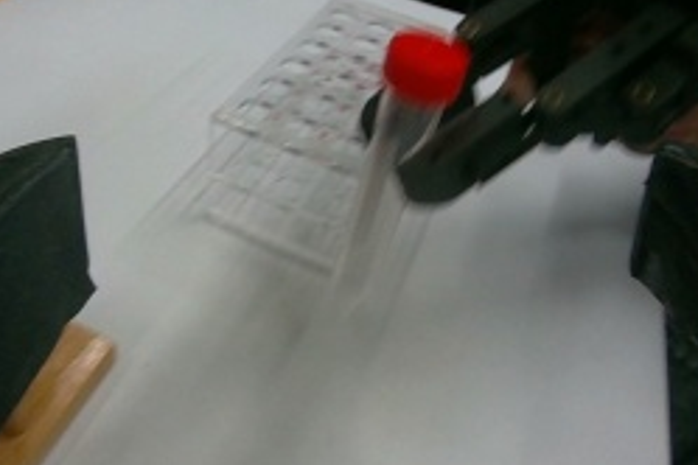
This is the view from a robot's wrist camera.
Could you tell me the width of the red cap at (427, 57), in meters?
0.022 meters
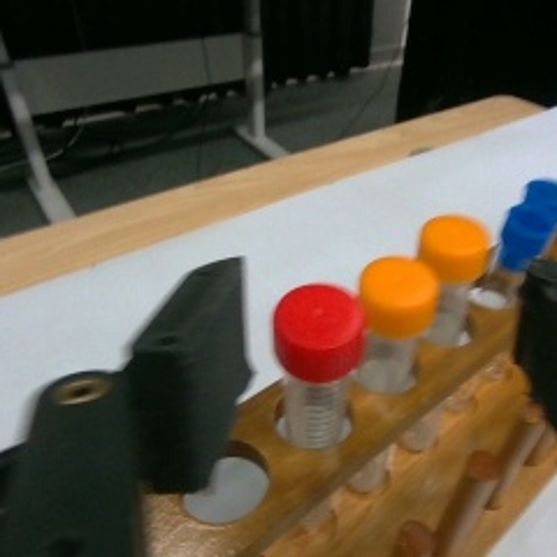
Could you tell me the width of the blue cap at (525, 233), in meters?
0.015 meters
